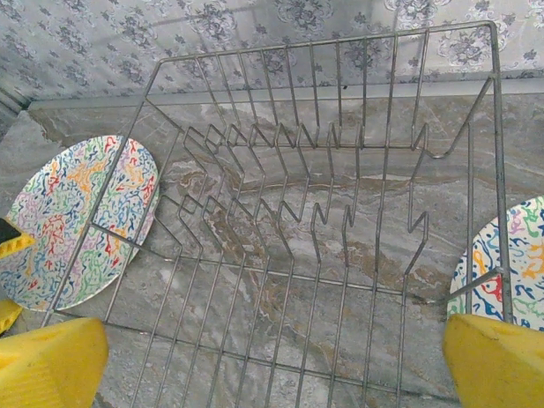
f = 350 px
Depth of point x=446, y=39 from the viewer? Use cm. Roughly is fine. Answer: around 37 cm
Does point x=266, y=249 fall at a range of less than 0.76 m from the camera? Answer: yes
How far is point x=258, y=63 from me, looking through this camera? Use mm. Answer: around 461 mm
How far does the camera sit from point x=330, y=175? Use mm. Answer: around 388 mm
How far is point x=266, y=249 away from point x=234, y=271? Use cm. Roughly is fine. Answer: around 4 cm
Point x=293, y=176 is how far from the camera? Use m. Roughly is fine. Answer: around 0.40 m
